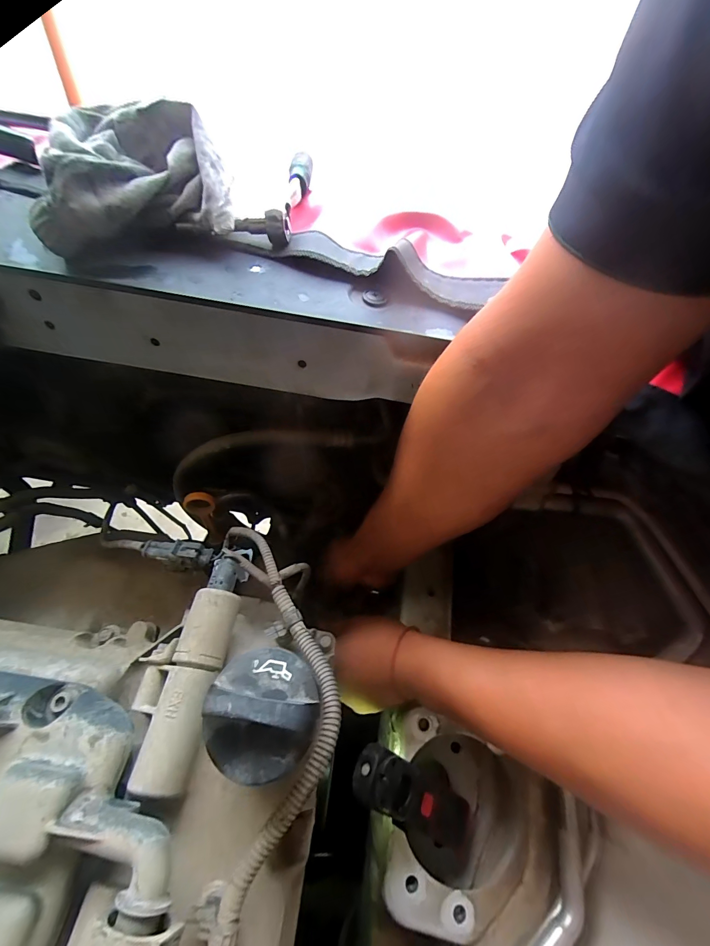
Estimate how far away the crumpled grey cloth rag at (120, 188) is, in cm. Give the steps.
Endpoints: (29, 215), (234, 217)
Physical span ≈ 15.3 cm
Span in the image = √((234 - 29)² + (217 - 215)²) = 205 px
Focal length ≈ 360 px
Distance = focal length · physical span / span in the image = 360 · 15.3 / 205 = 26.9 cm
